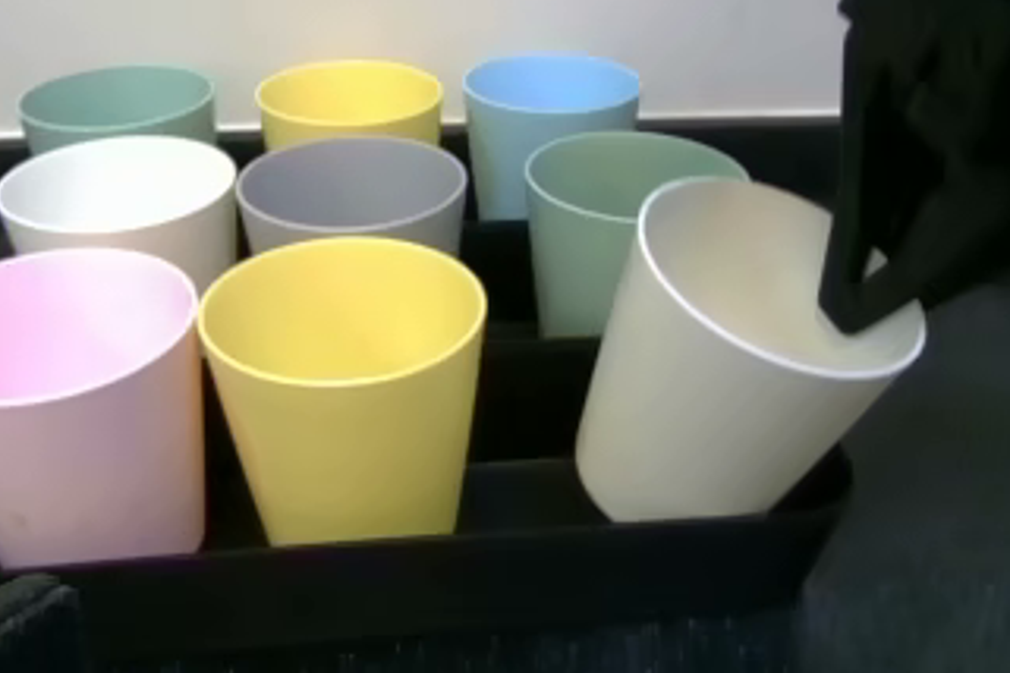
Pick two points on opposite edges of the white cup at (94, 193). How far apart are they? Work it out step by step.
Physical size ≈ 8.5 cm
Endpoints: (5, 174), (236, 224)
Size in the image = √((236 − 5)² + (224 − 174)²) = 236 px
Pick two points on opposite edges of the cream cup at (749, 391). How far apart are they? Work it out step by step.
Physical size ≈ 9.1 cm
Endpoints: (713, 516), (805, 202)
Size in the image = √((805 − 713)² + (516 − 202)²) = 327 px
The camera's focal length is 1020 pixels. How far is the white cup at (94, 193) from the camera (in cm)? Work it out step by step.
Distance = focal length × physical size ÷ size in the image = 1020 × 8.5 ÷ 236 = 36.7 cm
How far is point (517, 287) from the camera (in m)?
0.420
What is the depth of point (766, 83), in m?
0.515
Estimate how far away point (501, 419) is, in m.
0.350
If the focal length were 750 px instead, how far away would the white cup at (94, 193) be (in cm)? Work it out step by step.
Distance = focal length × physical size ÷ size in the image = 750 × 8.5 ÷ 236 = 27.0 cm
